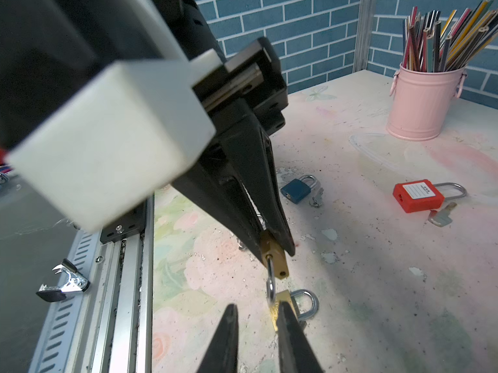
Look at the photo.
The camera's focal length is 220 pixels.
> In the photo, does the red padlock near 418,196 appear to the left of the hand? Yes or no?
no
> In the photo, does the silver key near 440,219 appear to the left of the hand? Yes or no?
no
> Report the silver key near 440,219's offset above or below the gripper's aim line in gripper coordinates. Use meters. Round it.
0.08 m down
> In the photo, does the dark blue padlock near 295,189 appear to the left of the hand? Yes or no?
no
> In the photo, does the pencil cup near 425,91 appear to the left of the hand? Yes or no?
no
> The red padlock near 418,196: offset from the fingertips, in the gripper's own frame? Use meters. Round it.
0.23 m to the right, then 0.06 m down, then 0.20 m forward
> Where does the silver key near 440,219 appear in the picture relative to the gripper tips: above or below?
above
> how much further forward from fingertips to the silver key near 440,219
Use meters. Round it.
about 0.18 m
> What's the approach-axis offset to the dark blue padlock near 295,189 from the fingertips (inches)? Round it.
about 10 in
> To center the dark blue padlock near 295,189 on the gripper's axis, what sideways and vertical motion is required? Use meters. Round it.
0.07 m to the right, then 0.08 m down
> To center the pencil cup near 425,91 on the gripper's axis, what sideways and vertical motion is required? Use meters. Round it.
0.29 m to the right, then 0.06 m up
